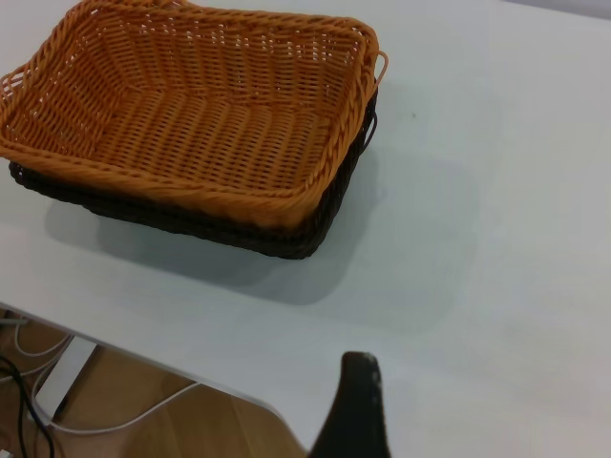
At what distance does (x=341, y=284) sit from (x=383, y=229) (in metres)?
0.070

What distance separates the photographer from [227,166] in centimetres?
56.8

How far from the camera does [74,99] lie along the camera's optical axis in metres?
0.560

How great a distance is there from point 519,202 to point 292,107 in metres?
0.238

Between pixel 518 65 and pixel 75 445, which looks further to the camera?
pixel 75 445

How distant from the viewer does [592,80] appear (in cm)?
62.3

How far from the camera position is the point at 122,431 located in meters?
1.268

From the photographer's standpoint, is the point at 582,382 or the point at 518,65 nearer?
the point at 582,382

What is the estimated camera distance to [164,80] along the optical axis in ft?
2.002

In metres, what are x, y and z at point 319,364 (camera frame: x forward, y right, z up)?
(0.484, 0.016, -0.109)

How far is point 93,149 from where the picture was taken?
1.924 ft

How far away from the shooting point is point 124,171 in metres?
0.451

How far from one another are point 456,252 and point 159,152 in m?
0.304

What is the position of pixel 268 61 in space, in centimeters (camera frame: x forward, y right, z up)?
(55.3, -3.0, 16.4)

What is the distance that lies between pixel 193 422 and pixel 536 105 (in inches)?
38.51

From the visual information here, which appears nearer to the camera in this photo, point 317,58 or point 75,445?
point 317,58

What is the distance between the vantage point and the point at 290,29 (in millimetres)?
517

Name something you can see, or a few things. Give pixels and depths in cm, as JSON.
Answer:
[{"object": "brown basket", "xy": [192, 124], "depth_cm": 59.7}, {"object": "black basket", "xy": [200, 226], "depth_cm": 46.6}]
